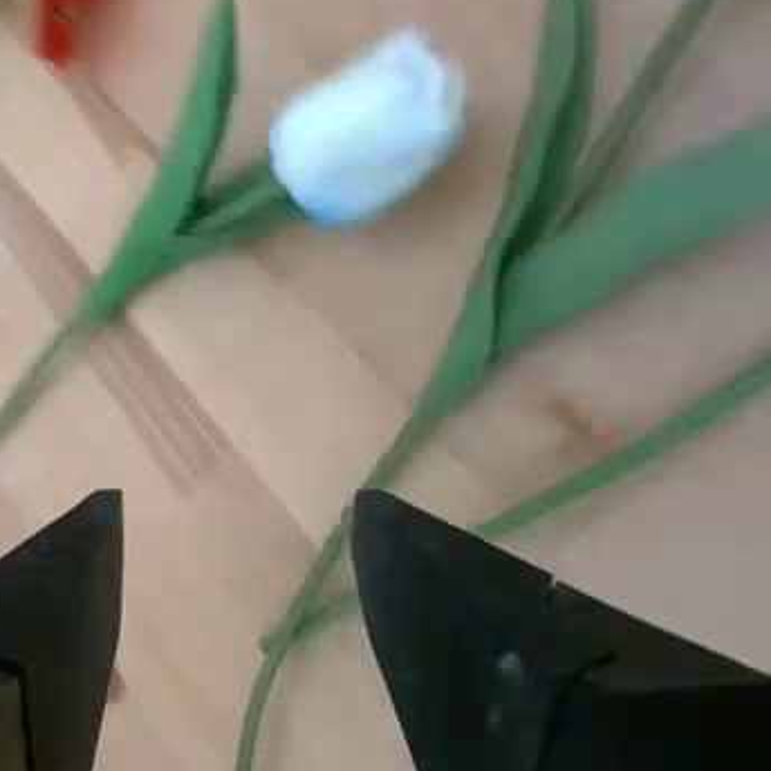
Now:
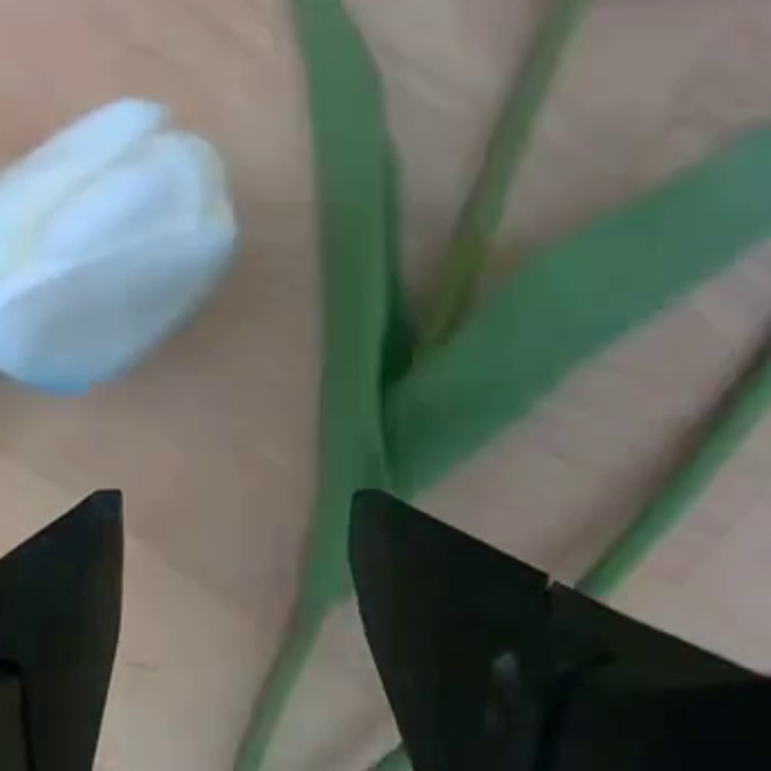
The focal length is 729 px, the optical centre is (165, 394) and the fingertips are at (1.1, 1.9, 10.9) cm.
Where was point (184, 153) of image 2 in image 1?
[433, 69]
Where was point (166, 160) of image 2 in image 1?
[419, 72]
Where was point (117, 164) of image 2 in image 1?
[386, 71]
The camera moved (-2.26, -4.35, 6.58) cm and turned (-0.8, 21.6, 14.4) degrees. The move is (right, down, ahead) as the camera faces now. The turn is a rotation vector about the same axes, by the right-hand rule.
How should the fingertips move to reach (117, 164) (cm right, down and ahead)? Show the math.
Match in image 1: (386, 71)
Lens distortion: small
With the camera's turn undone = (386, 71) rotated by (0.8, -21.6, -14.4) degrees = (21, 55)
Parallax in y = 55 − 164 = -109 px
Pixels from centre = 55 − 394 = -339 px
Depth = (focal length × move down − pixels from centre × move ahead) / parallax = (729 × (-4.35) − (-339) × 6.58) / (-109) = (-3171.15 − (-2230.62)) / (-109) = -940.53 / (-109) = 8.6 cm
Right of the camera = (x − centre x) × depth / focal length = (117 − 165) × 8.6 / 729 = -0.6 cm
Down from the camera = (y − centre y) × depth / focal length = (164 − 394) × 8.6 / 729 = -2.7 cm
From the fingertips = (right, down, depth) − fingertips = (-0.6, -2.7, 8.6) − (1.1, 1.9, 10.9) = (-1.7, -4.6, -2.3) cm
Would closing now pinch that exact spot? no
